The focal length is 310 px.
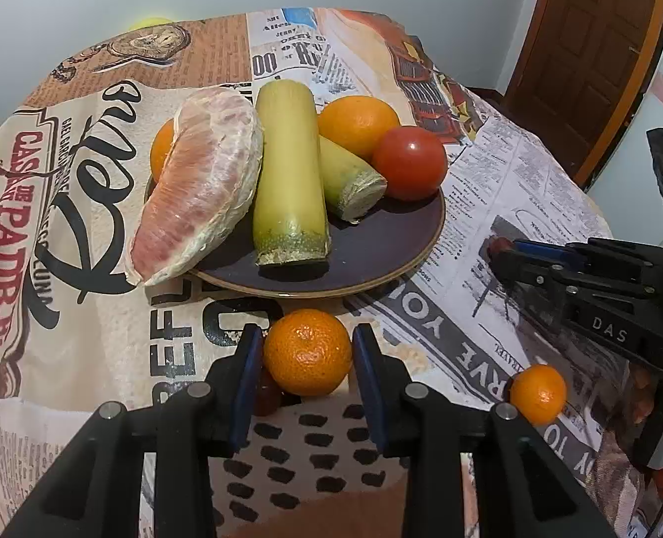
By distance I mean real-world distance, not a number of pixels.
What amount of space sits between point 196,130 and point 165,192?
3.3 cm

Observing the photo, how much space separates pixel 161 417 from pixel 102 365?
9.3cm

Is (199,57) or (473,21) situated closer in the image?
(199,57)

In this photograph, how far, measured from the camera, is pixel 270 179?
136mm

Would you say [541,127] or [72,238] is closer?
[72,238]

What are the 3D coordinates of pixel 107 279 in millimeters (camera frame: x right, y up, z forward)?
(-130, -8, 143)

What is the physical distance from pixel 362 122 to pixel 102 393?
0.226m

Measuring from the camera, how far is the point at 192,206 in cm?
11.6

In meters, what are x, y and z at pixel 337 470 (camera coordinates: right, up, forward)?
(0.004, -0.086, 0.110)

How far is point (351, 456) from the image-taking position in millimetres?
115

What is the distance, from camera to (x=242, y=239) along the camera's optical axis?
0.151 meters

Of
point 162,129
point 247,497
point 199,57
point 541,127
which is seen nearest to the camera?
point 247,497

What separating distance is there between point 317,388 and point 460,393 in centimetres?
7.4

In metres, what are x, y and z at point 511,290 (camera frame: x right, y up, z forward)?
(0.122, -0.016, 0.180)

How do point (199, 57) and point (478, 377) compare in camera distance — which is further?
point (199, 57)

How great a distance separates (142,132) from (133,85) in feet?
0.275

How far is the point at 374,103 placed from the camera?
0.197 metres

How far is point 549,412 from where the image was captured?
11.4 centimetres

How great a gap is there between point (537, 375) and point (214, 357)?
163 millimetres

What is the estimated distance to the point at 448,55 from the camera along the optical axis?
4.465ft

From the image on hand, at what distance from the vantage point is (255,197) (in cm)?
13.9

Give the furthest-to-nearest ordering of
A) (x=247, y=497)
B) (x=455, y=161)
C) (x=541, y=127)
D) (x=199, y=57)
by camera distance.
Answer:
(x=541, y=127) → (x=199, y=57) → (x=455, y=161) → (x=247, y=497)

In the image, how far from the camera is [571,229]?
22.3 centimetres
